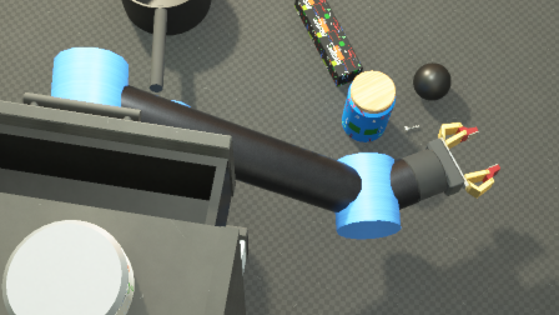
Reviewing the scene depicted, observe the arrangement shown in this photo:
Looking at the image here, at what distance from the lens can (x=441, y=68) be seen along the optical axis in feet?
4.355

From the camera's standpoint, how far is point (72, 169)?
0.693 metres

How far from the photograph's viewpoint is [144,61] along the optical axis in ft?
4.554

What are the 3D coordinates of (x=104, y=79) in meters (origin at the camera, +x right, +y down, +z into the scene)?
(-0.219, -0.097, 0.961)

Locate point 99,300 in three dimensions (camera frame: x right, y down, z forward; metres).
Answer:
(-0.121, 0.096, 0.514)

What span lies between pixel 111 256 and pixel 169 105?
0.502 metres

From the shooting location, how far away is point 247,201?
1.291 m

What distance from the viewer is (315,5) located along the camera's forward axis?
1.397m

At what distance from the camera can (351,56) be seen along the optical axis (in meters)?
1.358

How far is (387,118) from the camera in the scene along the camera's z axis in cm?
127.0

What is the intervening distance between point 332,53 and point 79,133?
79.0cm

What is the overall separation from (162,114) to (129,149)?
14.35 inches

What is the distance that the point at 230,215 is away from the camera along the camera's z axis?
1281mm
